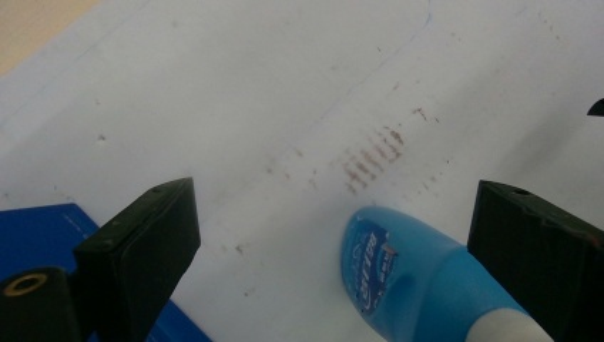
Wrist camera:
Q1. Which is the more faraway one, the spot at column 410, row 238 or the bottle at column 413, row 274?
A1. the spot at column 410, row 238

Q2. Between the bottle at column 413, row 274 and the spot at column 214, row 321, how far is it?
A2. 20.7 centimeters

Q3. In three-dimensional space, how far apart are the spot at column 381, row 106 and the spot at column 410, row 238?
A3. 15.3 centimeters

Q4. Which is closer to where the photo was taken from, the spot at column 381, row 106 or the spot at column 30, row 224?
A4. the spot at column 30, row 224

Q5. What's the distance to the spot at column 4, row 185 from the camera position?
A5. 26.8 centimeters

Q6. How far into the scene is the spot at column 214, row 321, counting from the camera?
A6. 28.3 centimeters

